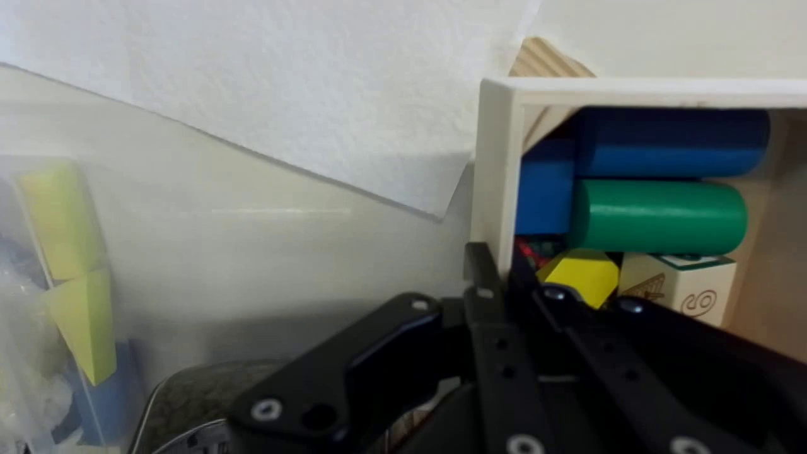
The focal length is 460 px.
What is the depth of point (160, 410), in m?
0.24
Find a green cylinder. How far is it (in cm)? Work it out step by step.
Position in the image: (662, 217)
Opposite edges: (573, 215), (747, 219)
Apparent size = √((747 - 573)² + (219 - 215)²) = 174 px
Real size ≈ 6.1 cm
Distance from the camera = focal length × real size / apparent size = 460 × 6.1 / 174 = 16.1 cm
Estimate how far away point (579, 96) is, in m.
0.14
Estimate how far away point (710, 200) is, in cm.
16.8
